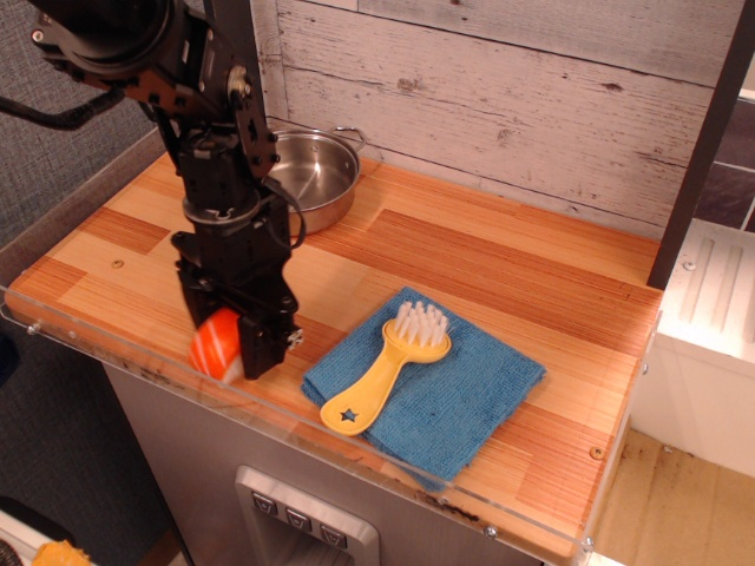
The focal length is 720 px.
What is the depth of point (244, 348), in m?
0.411
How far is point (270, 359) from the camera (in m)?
0.429
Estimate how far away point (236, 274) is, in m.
0.391
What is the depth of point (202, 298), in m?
0.431
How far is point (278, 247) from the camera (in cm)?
40.8
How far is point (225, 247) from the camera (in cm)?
37.6
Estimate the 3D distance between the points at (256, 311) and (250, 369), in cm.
4.3
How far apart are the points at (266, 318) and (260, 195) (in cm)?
6.7
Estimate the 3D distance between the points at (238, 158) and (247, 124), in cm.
2.3
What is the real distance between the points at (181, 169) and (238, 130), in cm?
5.2
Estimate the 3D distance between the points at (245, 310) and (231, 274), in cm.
2.9
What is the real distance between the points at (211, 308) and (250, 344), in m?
0.053
